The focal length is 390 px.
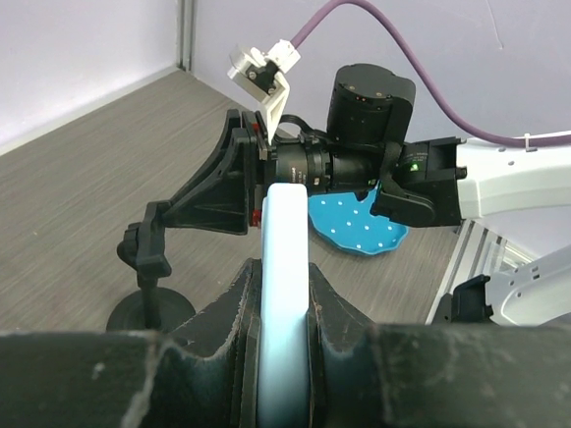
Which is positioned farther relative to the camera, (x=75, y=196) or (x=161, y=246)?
(x=75, y=196)

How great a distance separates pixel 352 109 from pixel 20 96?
608mm

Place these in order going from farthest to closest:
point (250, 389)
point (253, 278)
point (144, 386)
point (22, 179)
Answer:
point (22, 179)
point (253, 278)
point (250, 389)
point (144, 386)

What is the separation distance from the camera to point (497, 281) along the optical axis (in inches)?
17.85

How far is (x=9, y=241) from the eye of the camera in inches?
20.88

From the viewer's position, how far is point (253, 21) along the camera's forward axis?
0.768 metres

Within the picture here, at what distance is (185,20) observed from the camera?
83.8cm

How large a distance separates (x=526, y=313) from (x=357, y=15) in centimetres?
53.4

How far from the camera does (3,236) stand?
0.534 meters

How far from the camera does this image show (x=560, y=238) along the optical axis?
70.7 centimetres

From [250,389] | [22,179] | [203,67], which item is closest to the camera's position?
[250,389]

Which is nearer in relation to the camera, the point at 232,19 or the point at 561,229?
the point at 561,229

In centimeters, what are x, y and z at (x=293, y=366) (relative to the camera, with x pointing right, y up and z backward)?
(0.2, -3.5, -8.7)

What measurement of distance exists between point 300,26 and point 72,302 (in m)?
0.603

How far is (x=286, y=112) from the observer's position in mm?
848

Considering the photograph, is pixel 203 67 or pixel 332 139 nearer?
pixel 332 139

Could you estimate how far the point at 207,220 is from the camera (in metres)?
0.367

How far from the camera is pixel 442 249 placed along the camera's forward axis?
706 millimetres

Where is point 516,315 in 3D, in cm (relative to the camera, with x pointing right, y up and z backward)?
(25.9, -11.4, -42.3)

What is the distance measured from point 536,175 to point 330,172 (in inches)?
6.65

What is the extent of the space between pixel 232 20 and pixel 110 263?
0.548 m

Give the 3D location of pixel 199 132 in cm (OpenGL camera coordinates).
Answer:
(-16.9, 16.2, -76.6)

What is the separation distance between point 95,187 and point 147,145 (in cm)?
13.0
